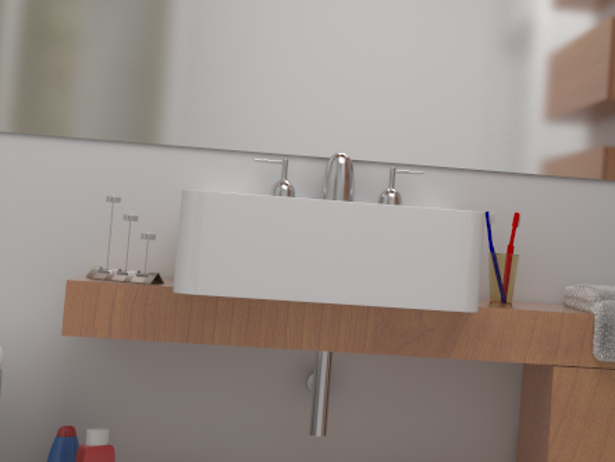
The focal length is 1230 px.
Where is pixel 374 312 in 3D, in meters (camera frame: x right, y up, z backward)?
(0.15, -0.18, -2.83)

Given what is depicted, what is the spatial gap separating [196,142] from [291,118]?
0.25 m

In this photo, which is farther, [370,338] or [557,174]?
[557,174]

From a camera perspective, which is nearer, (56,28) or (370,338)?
(370,338)

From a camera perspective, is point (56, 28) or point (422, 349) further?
point (56, 28)

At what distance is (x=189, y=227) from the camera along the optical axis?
2.63m

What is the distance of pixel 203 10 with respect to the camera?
3.16 meters

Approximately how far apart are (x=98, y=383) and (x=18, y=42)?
87 centimetres

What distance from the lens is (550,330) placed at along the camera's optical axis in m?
2.84

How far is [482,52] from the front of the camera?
10.4ft

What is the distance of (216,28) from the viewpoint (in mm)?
3165

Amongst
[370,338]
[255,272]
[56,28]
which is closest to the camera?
[255,272]

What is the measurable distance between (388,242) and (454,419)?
75 centimetres

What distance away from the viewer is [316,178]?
3.18 m

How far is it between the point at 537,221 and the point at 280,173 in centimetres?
68

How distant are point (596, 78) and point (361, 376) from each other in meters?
0.99

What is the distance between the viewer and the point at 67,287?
2812 mm

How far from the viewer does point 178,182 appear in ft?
10.4

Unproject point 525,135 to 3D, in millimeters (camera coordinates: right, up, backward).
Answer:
(568, 248, -3184)

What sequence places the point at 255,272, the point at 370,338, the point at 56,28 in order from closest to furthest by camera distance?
the point at 255,272, the point at 370,338, the point at 56,28

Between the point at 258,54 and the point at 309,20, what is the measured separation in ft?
0.52

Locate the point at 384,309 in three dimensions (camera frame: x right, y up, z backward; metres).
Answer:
(0.18, -0.18, -2.83)

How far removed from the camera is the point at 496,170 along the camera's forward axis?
3.18m
